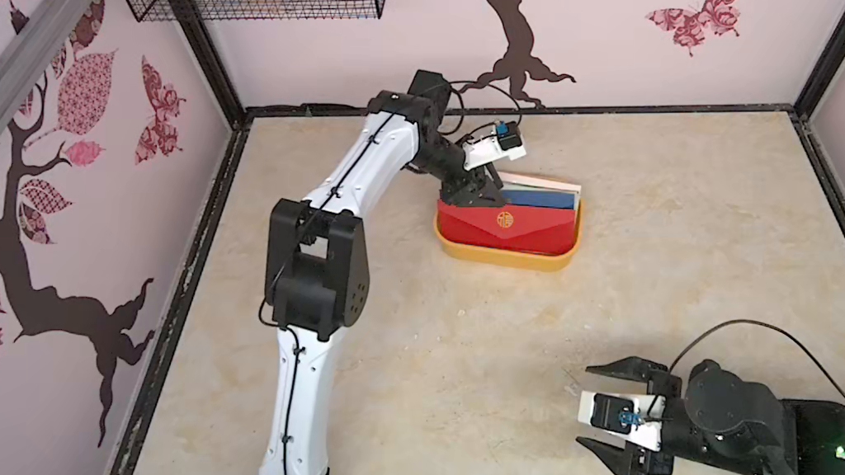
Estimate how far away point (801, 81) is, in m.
1.236
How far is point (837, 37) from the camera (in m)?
1.115
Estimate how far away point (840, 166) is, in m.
1.162
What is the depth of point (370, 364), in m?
0.907
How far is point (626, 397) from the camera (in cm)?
58.1
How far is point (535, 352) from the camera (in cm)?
91.5
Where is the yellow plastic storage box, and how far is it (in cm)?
(466, 251), 96.4 cm
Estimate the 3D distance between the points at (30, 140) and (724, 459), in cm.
85.6
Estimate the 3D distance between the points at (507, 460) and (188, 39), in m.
0.892
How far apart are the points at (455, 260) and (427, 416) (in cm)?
24.8
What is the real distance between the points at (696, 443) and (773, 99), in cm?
89.0
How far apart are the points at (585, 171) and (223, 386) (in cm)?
70.2
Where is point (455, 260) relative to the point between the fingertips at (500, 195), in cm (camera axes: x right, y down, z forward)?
-7.4, 11.0, 4.9
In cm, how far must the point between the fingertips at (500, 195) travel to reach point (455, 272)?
15.9
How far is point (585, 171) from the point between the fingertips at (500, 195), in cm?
25.2
